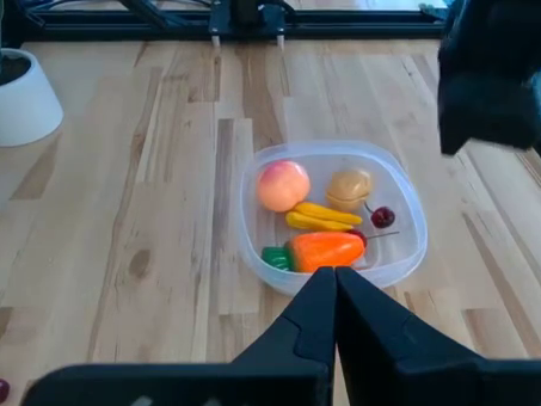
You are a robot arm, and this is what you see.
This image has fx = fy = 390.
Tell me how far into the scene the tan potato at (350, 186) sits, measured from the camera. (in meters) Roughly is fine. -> 0.39 m.
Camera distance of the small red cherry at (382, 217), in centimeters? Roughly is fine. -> 39 cm.
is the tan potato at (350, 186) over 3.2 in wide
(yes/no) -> No.
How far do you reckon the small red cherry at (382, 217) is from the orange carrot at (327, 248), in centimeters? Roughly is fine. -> 8 cm.
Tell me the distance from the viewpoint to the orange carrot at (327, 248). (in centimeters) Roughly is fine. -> 34 cm.
